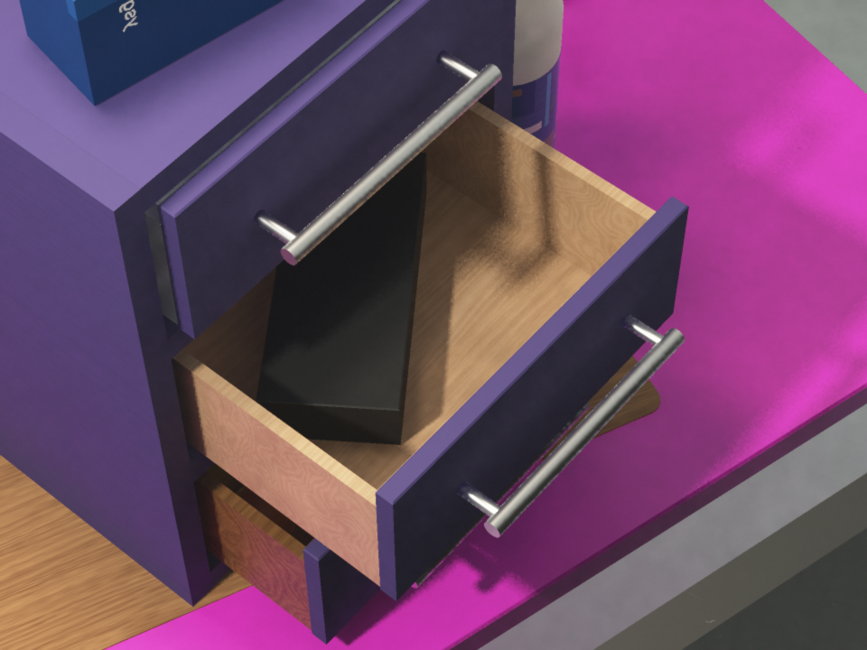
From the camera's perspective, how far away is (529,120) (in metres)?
1.416

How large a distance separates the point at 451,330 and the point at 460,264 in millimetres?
51

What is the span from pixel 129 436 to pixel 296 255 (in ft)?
0.612

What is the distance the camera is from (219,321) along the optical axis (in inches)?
50.24

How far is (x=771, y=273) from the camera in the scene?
148.2cm

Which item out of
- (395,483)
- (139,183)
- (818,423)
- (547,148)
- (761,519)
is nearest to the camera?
(139,183)

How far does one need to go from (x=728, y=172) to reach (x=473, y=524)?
1.305ft

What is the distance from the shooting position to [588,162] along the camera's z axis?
1.543 metres

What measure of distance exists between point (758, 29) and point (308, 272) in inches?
20.83

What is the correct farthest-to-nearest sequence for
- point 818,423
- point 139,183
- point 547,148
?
point 818,423 > point 547,148 > point 139,183

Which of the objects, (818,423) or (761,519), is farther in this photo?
(761,519)

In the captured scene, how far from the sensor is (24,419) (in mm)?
1309

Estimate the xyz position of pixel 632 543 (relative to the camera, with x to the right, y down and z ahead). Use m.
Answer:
(0.129, 0.142, 1.370)

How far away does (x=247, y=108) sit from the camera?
1055 mm

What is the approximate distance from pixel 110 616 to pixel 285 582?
128mm

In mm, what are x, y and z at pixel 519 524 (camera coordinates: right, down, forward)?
(56, 129, 1362)

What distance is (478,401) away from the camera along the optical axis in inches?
44.02

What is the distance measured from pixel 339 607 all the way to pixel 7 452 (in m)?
0.262

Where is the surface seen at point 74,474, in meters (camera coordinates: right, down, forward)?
(-0.224, 0.093, 1.314)

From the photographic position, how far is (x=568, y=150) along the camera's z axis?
1550mm

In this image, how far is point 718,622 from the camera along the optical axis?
0.841 m

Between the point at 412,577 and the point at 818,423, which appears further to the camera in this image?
the point at 818,423
